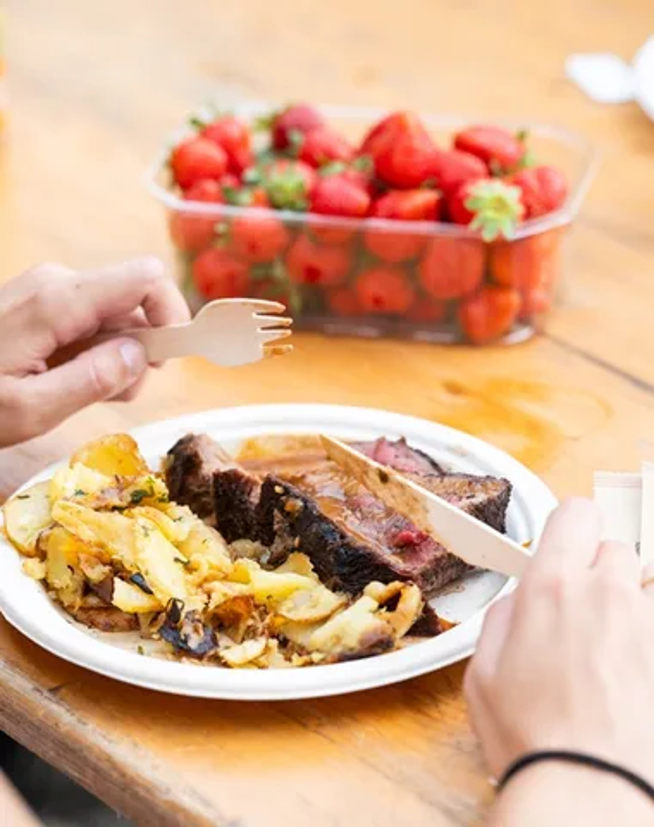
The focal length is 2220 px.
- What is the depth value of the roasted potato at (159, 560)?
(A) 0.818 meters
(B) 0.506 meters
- (A) 0.818 meters
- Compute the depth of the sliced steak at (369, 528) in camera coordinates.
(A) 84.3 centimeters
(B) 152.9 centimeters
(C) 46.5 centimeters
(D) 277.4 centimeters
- (A) 84.3 centimeters
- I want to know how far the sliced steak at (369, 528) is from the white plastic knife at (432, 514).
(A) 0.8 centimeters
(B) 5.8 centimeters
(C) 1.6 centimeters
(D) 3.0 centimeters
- (B) 5.8 centimeters
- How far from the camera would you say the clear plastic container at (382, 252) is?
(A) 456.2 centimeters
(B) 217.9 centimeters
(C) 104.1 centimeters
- (C) 104.1 centimeters
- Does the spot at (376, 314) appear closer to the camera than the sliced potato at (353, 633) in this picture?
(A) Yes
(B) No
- (B) No
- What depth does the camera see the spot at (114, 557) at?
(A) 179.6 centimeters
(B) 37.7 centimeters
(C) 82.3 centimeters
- (C) 82.3 centimeters
